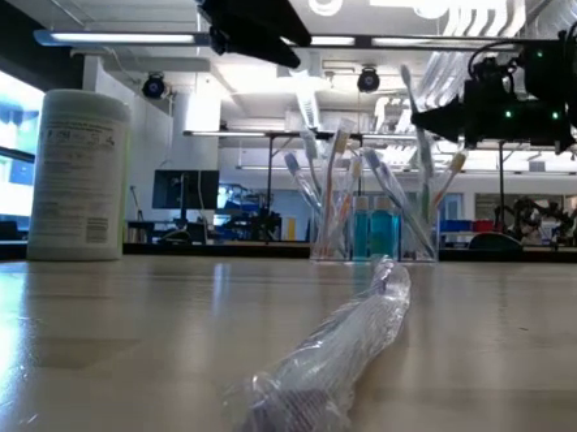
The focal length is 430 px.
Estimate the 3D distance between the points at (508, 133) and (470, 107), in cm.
8.8
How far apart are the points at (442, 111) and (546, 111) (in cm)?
13.6
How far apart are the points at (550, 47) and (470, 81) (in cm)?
13.6
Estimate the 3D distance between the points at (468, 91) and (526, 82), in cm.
11.8
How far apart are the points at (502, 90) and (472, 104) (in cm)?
9.3
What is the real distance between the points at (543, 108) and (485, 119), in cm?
7.5
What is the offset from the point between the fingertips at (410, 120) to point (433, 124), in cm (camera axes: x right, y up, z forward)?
2.8, -1.0, -2.5
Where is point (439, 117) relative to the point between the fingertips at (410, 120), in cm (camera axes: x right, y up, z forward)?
3.7, -0.1, -2.5
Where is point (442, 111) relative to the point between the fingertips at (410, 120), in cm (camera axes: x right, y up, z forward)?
4.0, 0.8, -2.9
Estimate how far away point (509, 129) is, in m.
0.577
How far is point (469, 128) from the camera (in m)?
0.544
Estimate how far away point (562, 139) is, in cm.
56.6
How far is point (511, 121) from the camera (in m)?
0.575
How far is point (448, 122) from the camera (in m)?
0.608
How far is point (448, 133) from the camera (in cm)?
59.9
